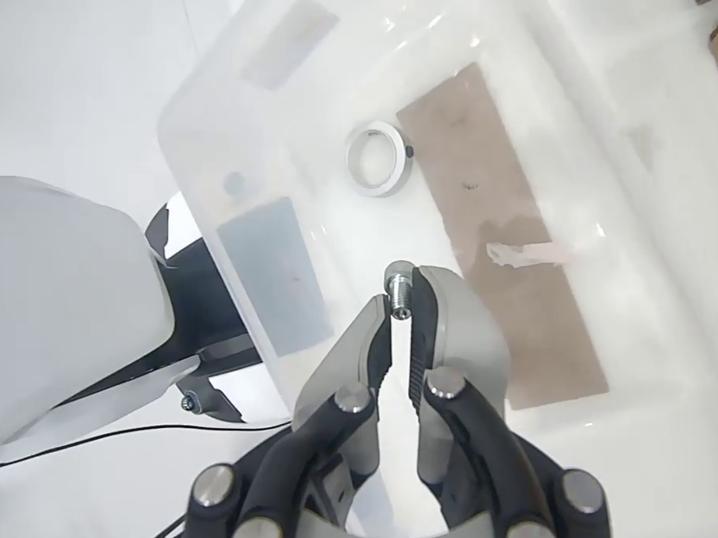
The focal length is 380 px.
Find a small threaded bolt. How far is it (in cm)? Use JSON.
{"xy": [400, 272], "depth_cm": 12.6}
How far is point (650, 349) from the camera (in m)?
0.215
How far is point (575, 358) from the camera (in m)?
0.233
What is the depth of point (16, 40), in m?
1.524
